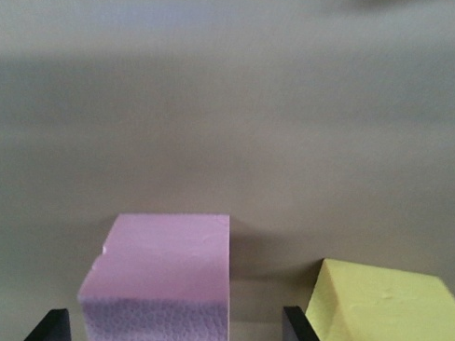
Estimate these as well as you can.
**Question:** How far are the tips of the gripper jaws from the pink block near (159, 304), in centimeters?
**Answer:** approx 3.0 centimeters

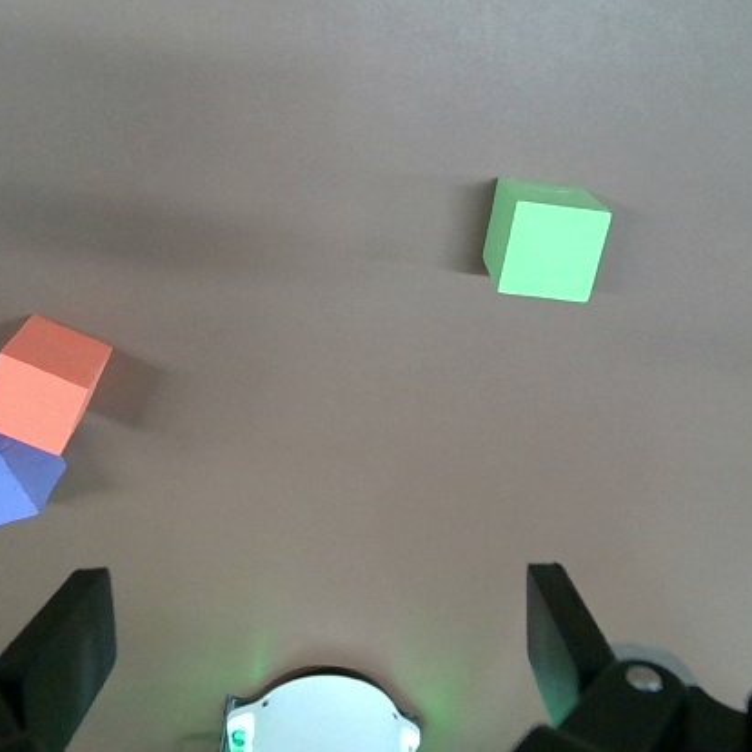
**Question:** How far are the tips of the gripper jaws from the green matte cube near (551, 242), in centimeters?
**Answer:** approx 31.7 centimeters

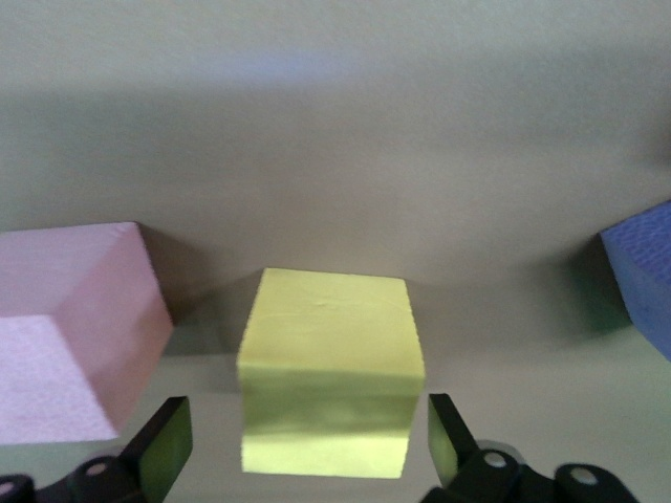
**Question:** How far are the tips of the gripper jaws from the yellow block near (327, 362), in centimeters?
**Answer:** approx 3.9 centimeters

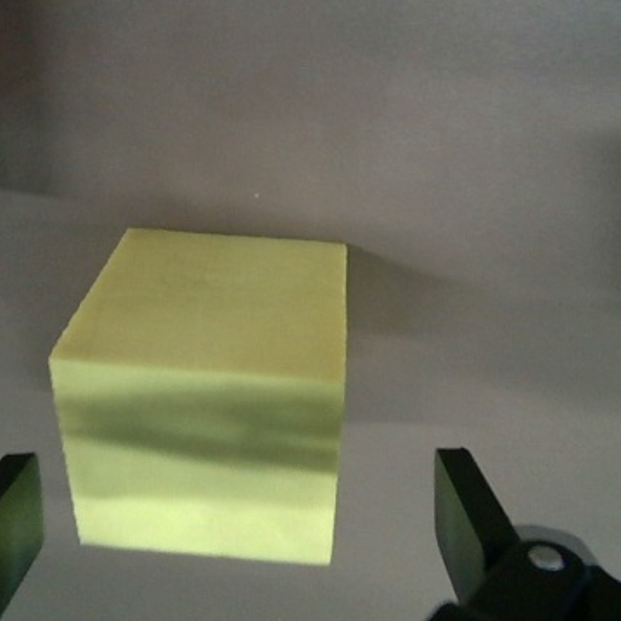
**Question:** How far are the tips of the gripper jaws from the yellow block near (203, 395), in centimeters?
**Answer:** approx 3.3 centimeters

